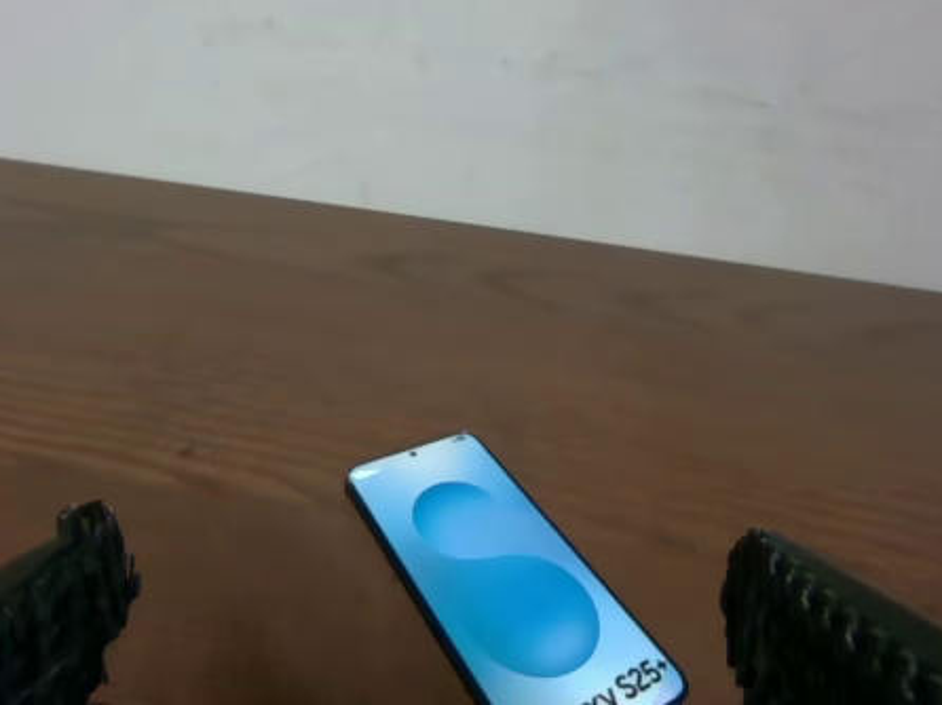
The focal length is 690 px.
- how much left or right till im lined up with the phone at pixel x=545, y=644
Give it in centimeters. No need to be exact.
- It's 5 cm right.
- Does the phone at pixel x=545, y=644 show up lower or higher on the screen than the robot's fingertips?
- In the photo, the phone at pixel x=545, y=644 appears lower than the robot's fingertips.
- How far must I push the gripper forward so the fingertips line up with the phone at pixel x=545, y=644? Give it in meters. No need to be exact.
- Around 0.11 m forward.
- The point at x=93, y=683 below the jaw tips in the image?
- Yes.
